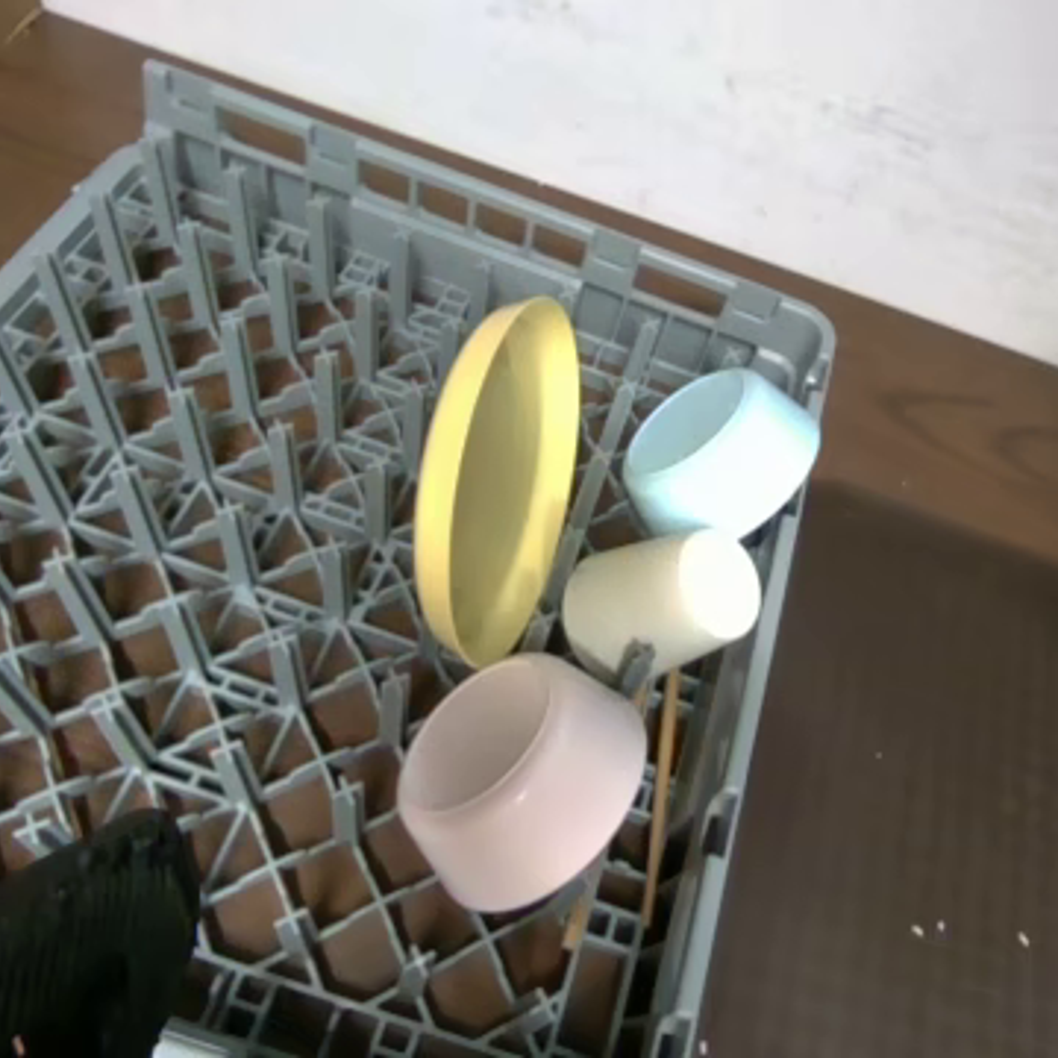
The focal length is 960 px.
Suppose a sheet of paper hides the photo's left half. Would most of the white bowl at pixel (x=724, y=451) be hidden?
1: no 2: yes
1
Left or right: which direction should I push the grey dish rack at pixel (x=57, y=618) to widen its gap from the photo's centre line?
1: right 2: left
2
